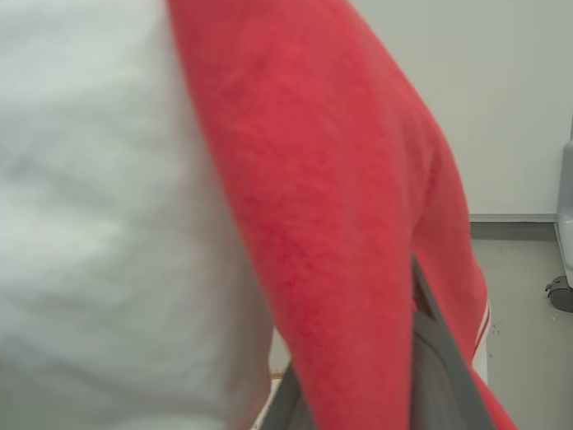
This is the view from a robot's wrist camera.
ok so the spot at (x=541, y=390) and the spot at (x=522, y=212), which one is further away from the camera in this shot The spot at (x=522, y=212).
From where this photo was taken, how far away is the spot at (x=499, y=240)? That's 31.6 inches.
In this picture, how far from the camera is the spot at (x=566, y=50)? About 22.7 inches from the camera.
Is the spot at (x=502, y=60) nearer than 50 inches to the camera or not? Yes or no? yes
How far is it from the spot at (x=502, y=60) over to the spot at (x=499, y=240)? It comes to 14.7 inches.
